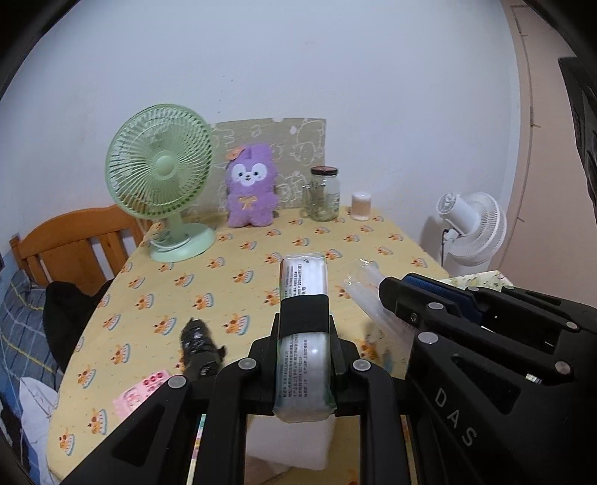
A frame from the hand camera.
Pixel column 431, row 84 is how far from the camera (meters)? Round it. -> 0.53 m.
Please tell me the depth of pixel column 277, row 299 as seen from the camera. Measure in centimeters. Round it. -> 35 cm.
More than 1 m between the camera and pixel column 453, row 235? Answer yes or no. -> No.
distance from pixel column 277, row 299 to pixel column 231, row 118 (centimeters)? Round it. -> 50 cm.
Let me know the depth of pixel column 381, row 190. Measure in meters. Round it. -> 0.72 m.
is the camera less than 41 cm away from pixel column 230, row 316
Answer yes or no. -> Yes.
